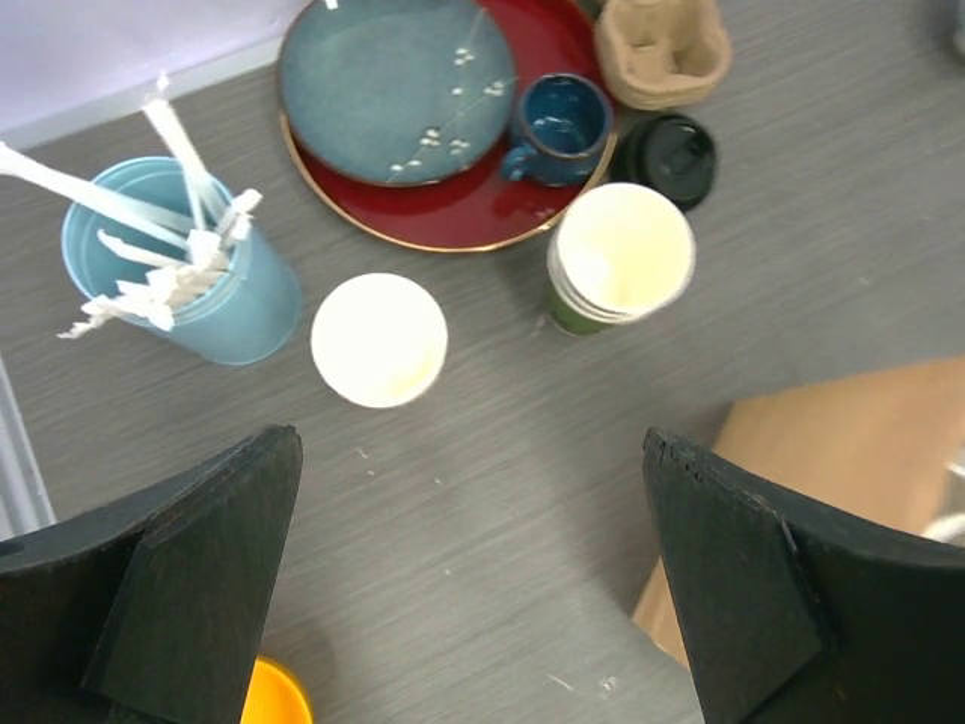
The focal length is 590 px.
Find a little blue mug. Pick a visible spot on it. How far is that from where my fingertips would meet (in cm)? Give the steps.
Where the fingertips would meet: at (470, 437), depth ≈ 14.9 cm
Little blue mug: at (561, 127), depth ≈ 52.9 cm
Forward = object depth - fingertip depth = 52.9 - 14.9 = 38.0 cm
Right of the fingertips ≈ 7.3 cm
Down from the fingertips ≈ -23.1 cm
Distance = √(forward² + right² + down²) = √(38.0² + 7.3² + (-23.1)²) = 45.1 cm
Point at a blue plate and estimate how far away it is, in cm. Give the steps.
Location: (397, 86)
Opposite edges: (281, 92), (513, 92)
Size in pixels = 513 - 281 = 232 px
Real size ≈ 20.3 cm
Depth = focal length × real size / size in pixels = 590 × 20.3 / 232 = 51.6 cm
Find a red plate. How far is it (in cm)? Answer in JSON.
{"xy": [471, 211], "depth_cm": 52.4}
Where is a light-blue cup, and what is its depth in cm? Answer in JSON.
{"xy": [243, 320], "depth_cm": 41.3}
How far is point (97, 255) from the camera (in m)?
0.375
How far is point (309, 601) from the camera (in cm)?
47.0
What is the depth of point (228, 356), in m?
0.473
